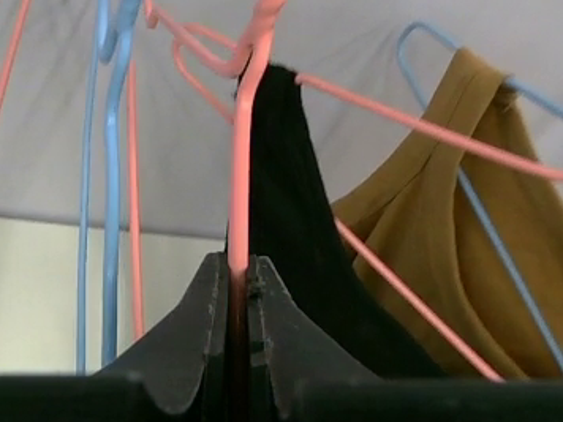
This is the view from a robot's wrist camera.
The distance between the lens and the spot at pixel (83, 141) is 49.4 cm.
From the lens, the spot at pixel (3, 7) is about 37.2 cm away.
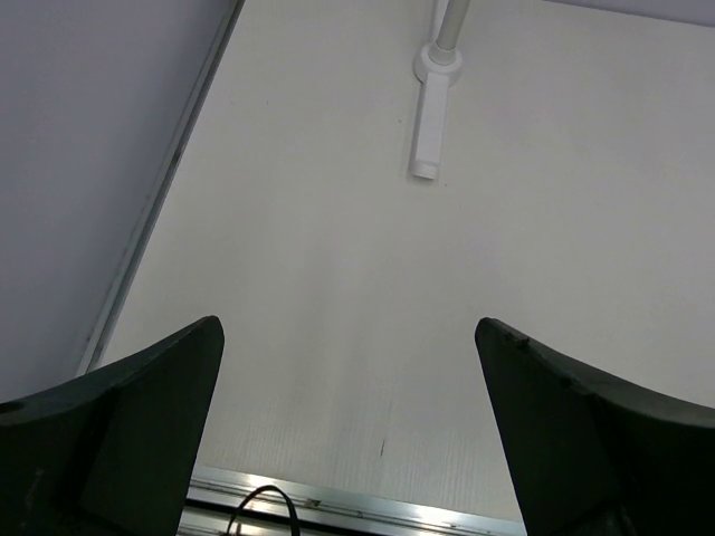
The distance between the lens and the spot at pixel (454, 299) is 46.2 cm.
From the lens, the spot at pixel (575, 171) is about 53.4 cm away.
